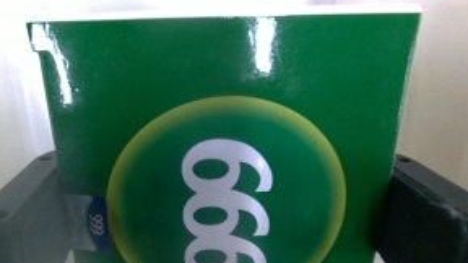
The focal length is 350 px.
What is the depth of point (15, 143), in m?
0.186
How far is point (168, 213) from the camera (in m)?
0.078
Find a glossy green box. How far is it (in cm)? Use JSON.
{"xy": [225, 185], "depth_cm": 7.6}
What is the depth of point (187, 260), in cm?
8.1
